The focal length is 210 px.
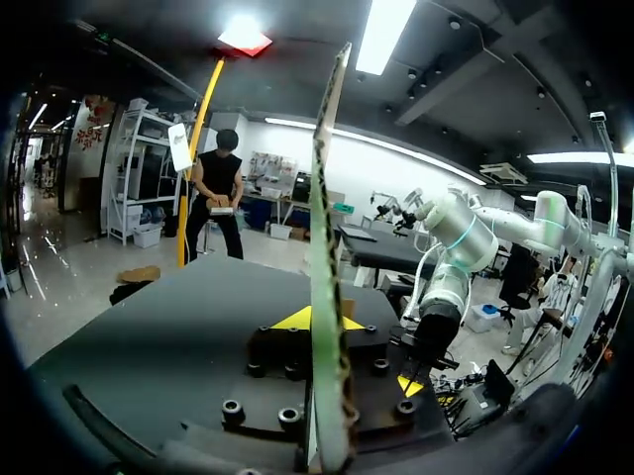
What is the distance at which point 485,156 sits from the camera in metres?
3.971

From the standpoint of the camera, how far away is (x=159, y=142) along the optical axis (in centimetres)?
216.2

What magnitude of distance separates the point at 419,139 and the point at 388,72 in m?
2.151

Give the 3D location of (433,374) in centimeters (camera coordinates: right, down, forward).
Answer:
(85.6, 106.4, 111.8)

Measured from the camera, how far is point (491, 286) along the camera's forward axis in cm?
365.1

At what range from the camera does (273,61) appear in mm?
2664

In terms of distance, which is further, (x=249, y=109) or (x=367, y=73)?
(x=249, y=109)

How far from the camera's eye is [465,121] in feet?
10.053

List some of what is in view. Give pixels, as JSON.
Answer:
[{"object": "cardboard", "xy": [326, 248]}]

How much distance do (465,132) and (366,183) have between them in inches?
110.34

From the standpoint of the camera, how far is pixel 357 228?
6.824 feet

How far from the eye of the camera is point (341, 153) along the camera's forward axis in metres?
4.659

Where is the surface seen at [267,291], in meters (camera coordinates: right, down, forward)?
(-0.144, 0.168, 0.565)

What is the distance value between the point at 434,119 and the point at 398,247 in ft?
12.338

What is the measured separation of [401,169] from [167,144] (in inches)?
194.18

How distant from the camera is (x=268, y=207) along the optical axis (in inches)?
172.92

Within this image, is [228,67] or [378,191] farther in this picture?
[378,191]

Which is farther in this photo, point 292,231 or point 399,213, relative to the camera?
point 292,231
